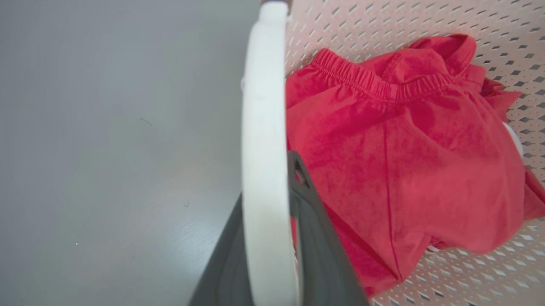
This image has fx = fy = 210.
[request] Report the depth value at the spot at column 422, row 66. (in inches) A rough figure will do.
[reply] 6 in.
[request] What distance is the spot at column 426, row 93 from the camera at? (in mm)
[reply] 149 mm.
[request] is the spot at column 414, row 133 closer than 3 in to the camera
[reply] No.
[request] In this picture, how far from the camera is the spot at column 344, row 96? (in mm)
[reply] 155 mm.
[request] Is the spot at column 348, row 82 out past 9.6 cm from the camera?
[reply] Yes.
